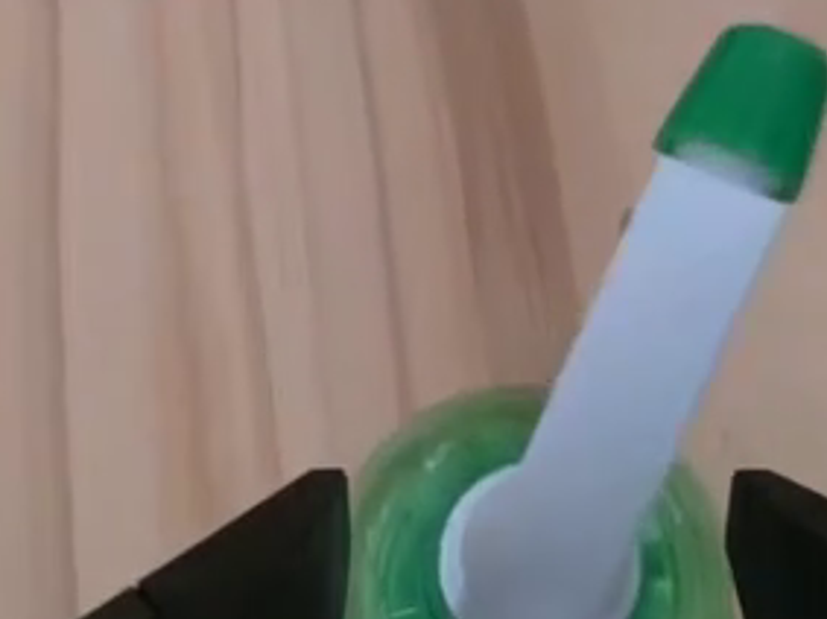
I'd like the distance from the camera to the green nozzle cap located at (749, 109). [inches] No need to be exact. Roughly 4 in.
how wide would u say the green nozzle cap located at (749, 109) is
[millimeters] About 14 mm.
